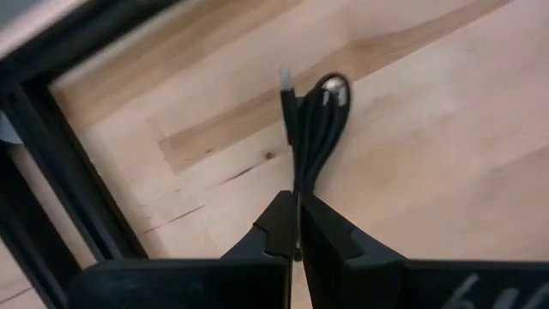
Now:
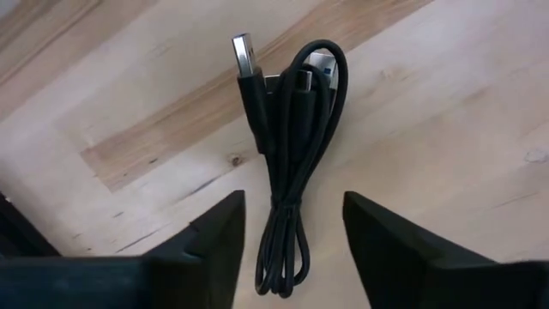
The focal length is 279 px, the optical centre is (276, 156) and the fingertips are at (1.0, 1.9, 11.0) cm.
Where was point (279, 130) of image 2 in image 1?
[303, 131]
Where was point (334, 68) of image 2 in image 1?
[342, 92]
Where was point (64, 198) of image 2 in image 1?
[138, 176]
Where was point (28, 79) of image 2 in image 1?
[134, 87]
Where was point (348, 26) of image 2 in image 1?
[355, 65]
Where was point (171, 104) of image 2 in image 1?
[228, 110]
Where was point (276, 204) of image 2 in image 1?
[297, 187]
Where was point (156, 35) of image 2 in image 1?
[226, 64]
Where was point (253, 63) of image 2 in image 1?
[290, 83]
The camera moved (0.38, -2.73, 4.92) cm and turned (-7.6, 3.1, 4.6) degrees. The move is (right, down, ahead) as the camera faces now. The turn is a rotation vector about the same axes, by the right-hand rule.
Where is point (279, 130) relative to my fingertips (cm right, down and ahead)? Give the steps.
In image 1: (303, 131)
Lens distortion: small
Corrected for the turn = (303, 131) rotated by (7.6, -3.1, -4.6) degrees = (285, 92)
Disparity in y = 92 − 130 = -38 px
Pixels from centre = 92 − 156 = -64 px
Depth = (focal length × move down − pixels from centre × move ahead) ÷ disparity = (279 × (-2.73) − (-64) × 4.92) ÷ (-38) = (-761.67 − (-314.88)) ÷ (-38) = -446.79 ÷ (-38) = 11.8 cm
Right of the camera = (x − centre x) × depth ÷ focal length = (279 − 276) × 11.8 ÷ 279 = 0.1 cm
Down from the camera = (y − centre y) × depth ÷ focal length = (130 − 156) × 11.8 ÷ 279 = -1.1 cm
Offset = (right, down, depth) − fingertips = (0.1, -1.1, 11.8) − (1.0, 1.9, 11.0) = (-0.9, -3.0, 0.8) cm
Between the fingers? no
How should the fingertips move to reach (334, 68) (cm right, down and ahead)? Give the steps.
In image 1: (342, 92)
Lens distortion: small
Corrected for the turn = (342, 92) rotated by (7.6, -3.1, -4.6) degrees = (322, 48)
Disparity in y = 48 − 68 = -20 px
Pixels from centre = 48 − 156 = -108 px
Depth = (focal length × move down − pixels from centre × move ahead) ÷ disparity = (279 × (-2.73) − (-108) × 4.92) ÷ (-20) = (-761.67 − (-531.36)) ÷ (-20) = -230.31 ÷ (-20) = 11.5 cm
Right of the camera = (x − centre x) × depth ÷ focal length = (334 − 276) × 11.5 ÷ 279 = 2.4 cm
Down from the camera = (y − centre y) × depth ÷ focal length = (68 − 156) × 11.5 ÷ 279 = -3.6 cm
Offset = (right, down, depth) − fingertips = (2.4, -3.6, 11.5) − (1.0, 1.9, 11.0) = (1.4, -5.5, 0.5) cm
Between the fingers? no
